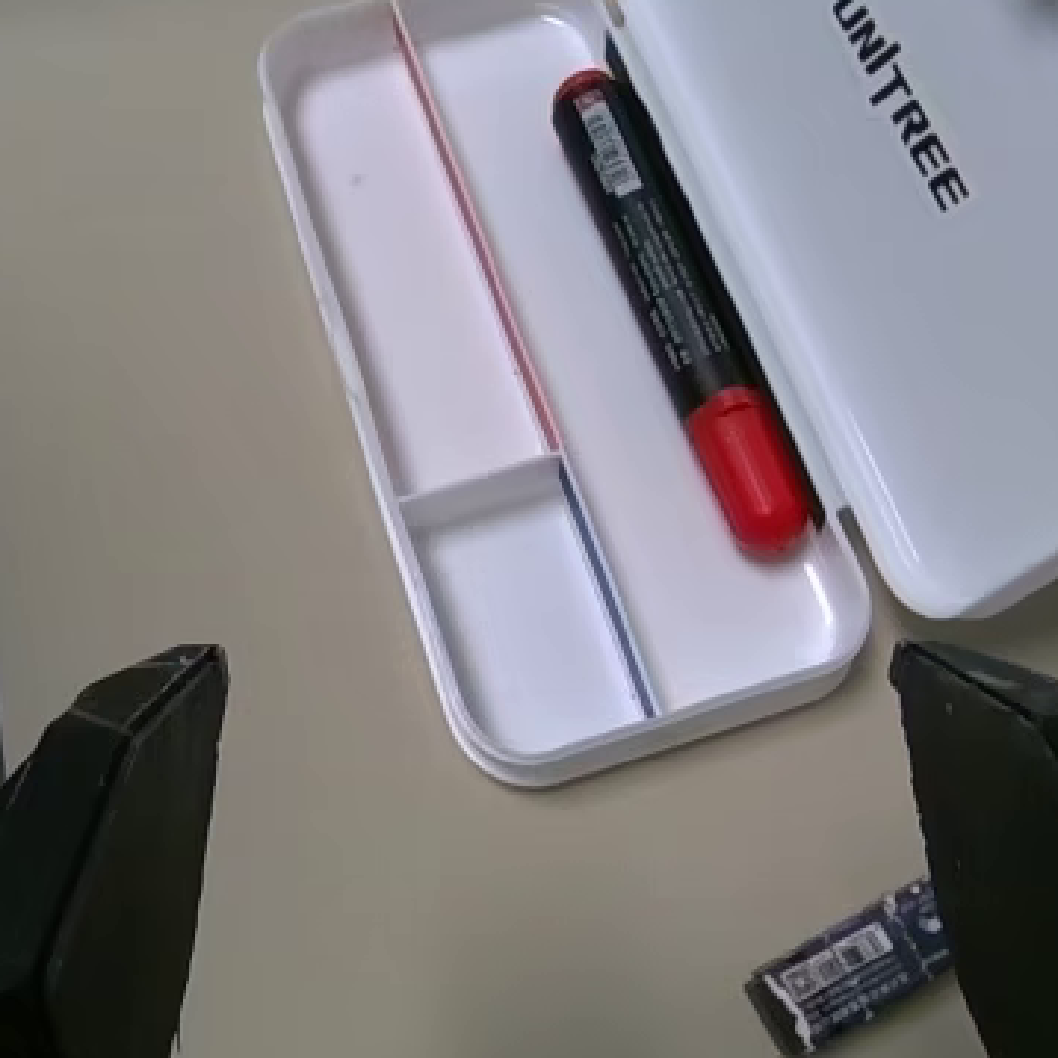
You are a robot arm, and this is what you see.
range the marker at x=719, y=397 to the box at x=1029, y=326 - 6 cm
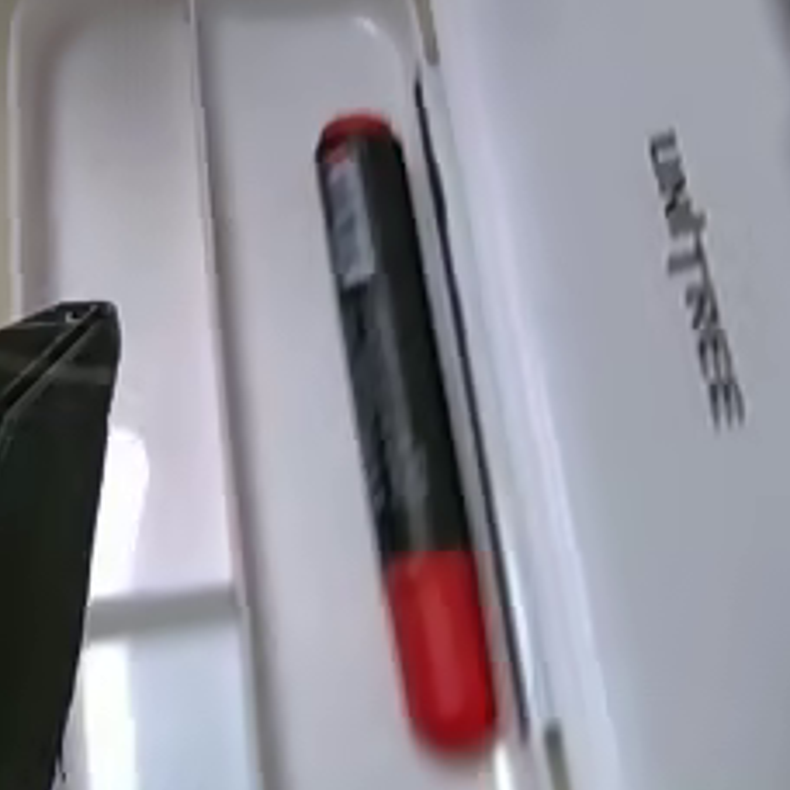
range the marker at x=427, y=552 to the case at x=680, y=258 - 7 cm
